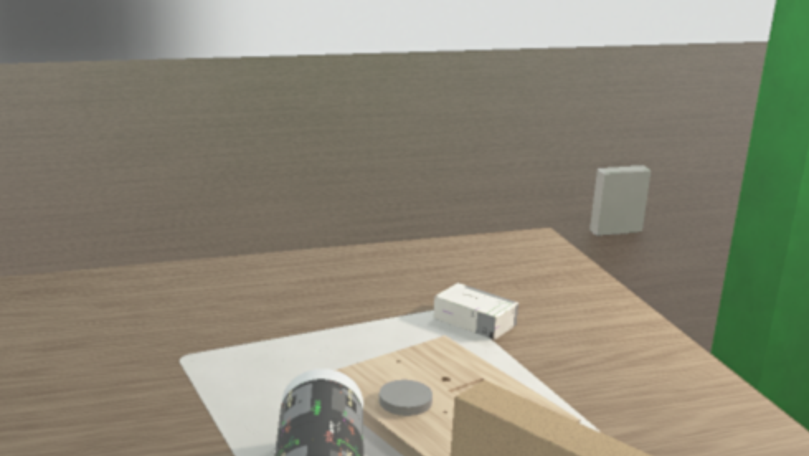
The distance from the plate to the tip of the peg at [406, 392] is 0.008 m.
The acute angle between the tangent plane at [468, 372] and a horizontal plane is 1 deg.
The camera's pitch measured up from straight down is 69 deg.
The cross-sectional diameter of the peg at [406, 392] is 0.043 m.
